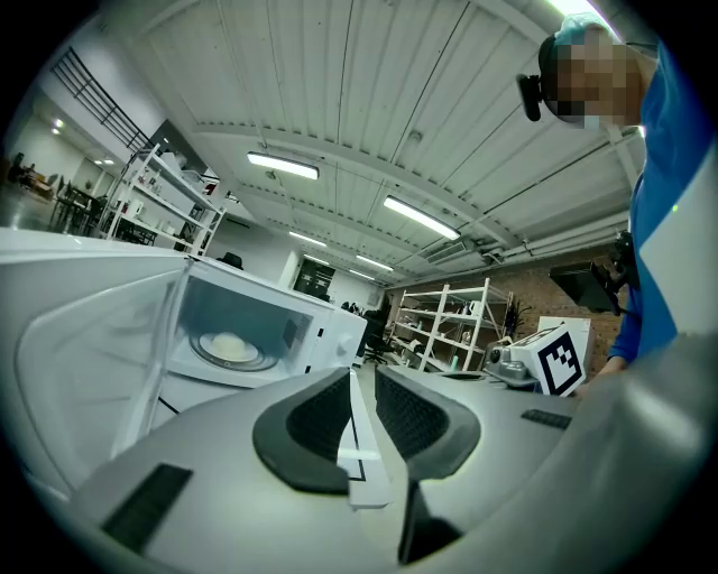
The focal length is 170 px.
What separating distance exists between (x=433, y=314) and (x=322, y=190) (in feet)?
10.483

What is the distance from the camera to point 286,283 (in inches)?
172.43

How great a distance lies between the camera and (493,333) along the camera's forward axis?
2.275 meters

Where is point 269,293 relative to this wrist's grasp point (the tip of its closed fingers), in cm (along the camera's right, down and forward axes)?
(-19.7, -3.7, 21.9)

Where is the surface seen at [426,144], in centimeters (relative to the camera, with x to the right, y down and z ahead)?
(70.7, -151.4, 143.8)

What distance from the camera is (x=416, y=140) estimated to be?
1.444m

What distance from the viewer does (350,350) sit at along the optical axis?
0.414m

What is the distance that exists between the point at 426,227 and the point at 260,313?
317.9 centimetres

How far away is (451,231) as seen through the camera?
2.169 metres

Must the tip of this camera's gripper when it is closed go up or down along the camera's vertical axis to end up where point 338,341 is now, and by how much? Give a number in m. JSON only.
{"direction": "down", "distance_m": 0.085}

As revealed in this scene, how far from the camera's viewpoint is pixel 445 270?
3.877 m

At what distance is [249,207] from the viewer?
3.975 meters

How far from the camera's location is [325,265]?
15.900 ft

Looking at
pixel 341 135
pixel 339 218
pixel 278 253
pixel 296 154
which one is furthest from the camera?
pixel 278 253

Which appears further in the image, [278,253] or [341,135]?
[278,253]

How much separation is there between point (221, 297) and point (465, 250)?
3.261 m

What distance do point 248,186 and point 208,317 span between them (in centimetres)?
444.6

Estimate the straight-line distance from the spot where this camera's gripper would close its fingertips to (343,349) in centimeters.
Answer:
31.2

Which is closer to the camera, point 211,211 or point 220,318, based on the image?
point 220,318

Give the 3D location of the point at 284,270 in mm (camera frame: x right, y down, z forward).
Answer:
(-2057, -392, 4344)

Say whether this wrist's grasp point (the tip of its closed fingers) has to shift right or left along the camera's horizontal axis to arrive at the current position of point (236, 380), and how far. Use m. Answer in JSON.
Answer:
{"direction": "left", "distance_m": 0.281}

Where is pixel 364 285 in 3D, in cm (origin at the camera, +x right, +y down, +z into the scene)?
(9.8, 0.3, 497.4)

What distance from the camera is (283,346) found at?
1.557 ft

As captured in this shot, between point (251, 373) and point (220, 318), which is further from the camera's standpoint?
point (220, 318)

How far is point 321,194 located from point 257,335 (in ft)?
10.697

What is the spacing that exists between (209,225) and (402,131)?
385.2 cm

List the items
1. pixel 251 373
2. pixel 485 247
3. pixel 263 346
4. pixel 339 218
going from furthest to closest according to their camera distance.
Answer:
pixel 339 218 → pixel 485 247 → pixel 263 346 → pixel 251 373
